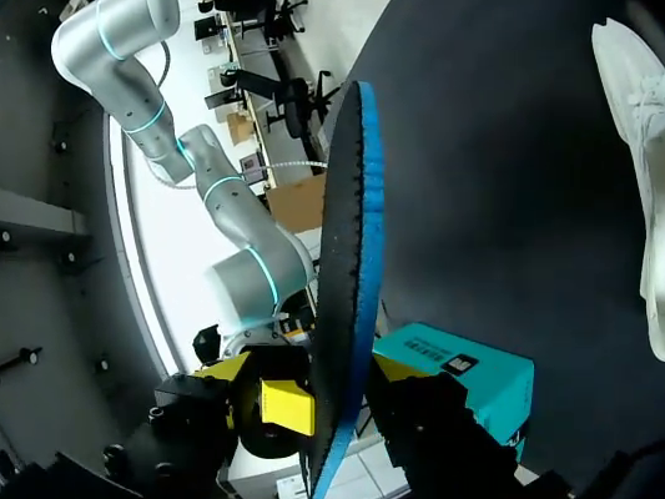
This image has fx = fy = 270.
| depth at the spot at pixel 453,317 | 52 centimeters |
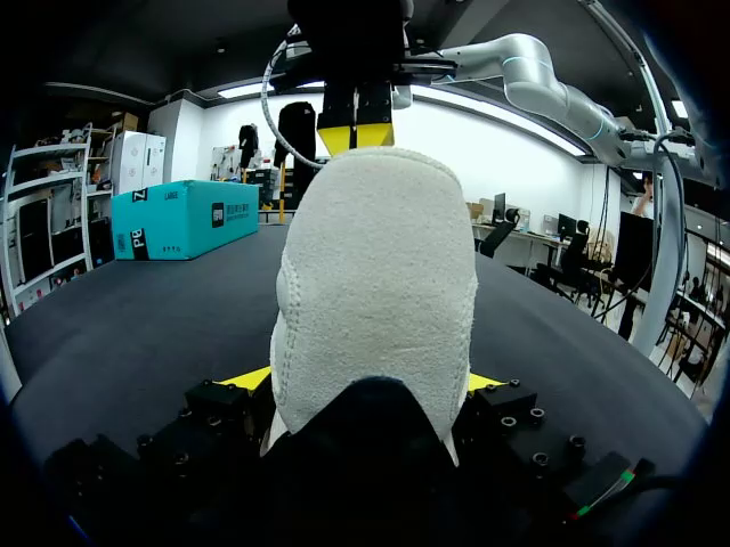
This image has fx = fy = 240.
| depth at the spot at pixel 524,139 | 285 centimeters |
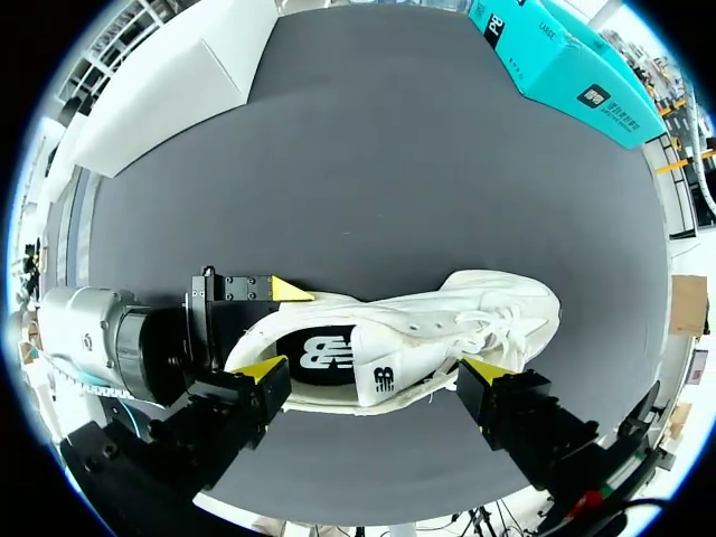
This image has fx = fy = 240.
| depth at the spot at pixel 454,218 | 23 centimeters |
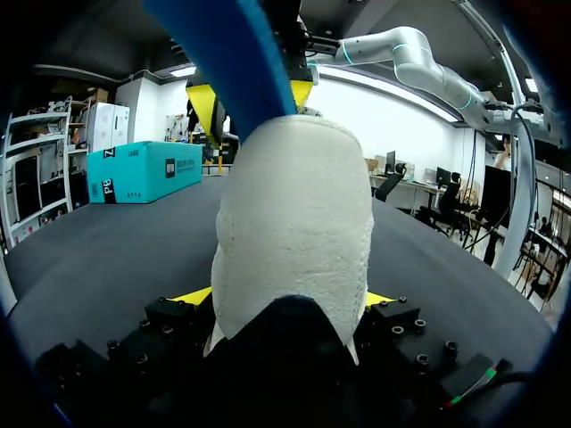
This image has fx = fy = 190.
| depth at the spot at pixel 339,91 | 278 centimeters |
